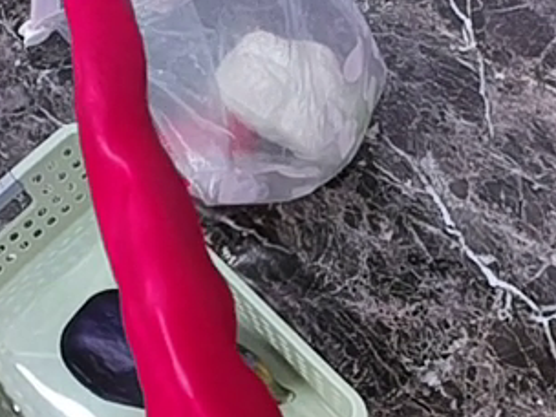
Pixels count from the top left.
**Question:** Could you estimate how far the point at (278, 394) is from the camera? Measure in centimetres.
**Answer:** 38.2 cm

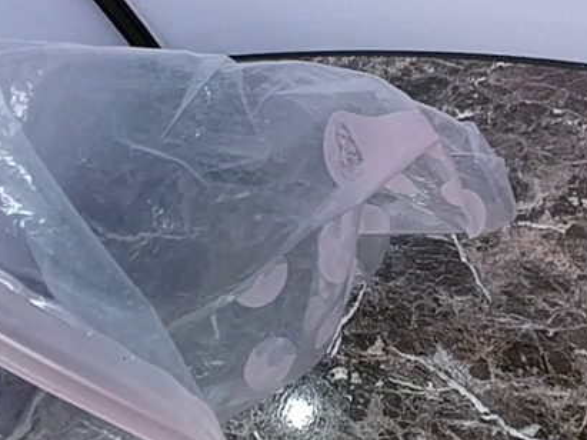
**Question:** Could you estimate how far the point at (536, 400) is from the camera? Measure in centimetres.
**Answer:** 30.3 cm

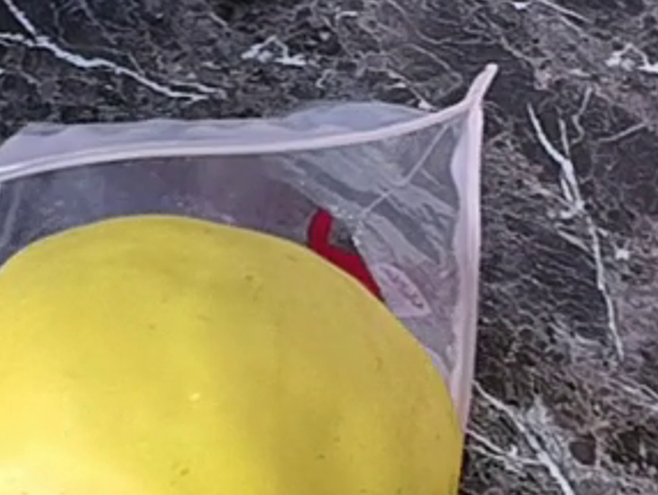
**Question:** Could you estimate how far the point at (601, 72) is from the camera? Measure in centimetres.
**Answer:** 50.2 cm

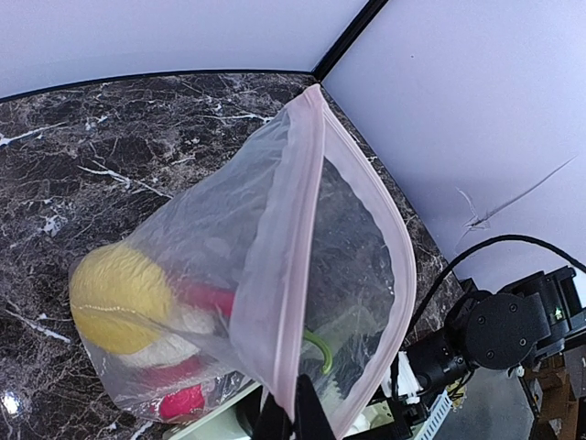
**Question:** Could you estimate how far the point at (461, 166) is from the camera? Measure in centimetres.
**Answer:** 67.6 cm

